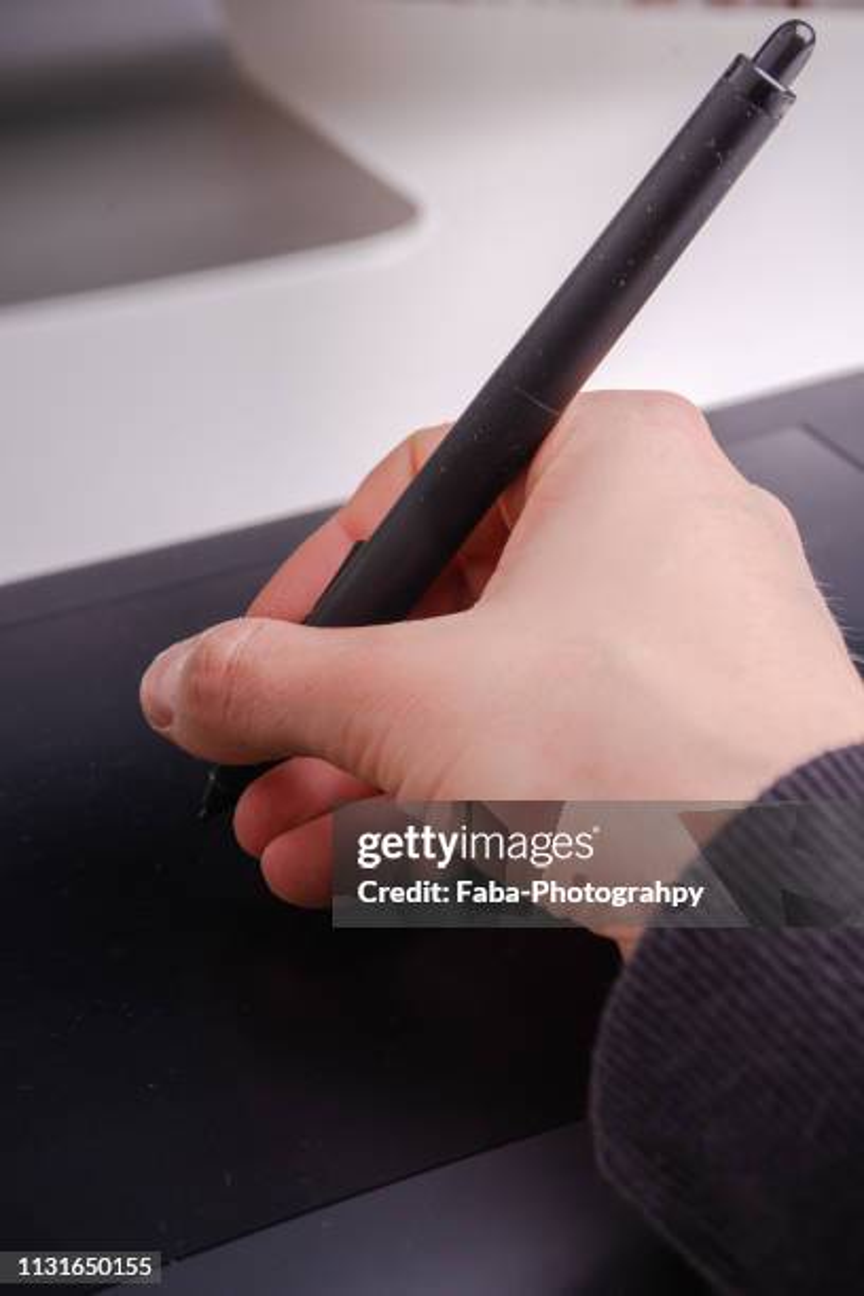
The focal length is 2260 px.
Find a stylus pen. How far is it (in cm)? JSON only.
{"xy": [558, 352], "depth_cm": 33.0}
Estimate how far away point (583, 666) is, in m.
0.301
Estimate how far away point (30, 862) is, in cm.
34.4
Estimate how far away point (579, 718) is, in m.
0.297
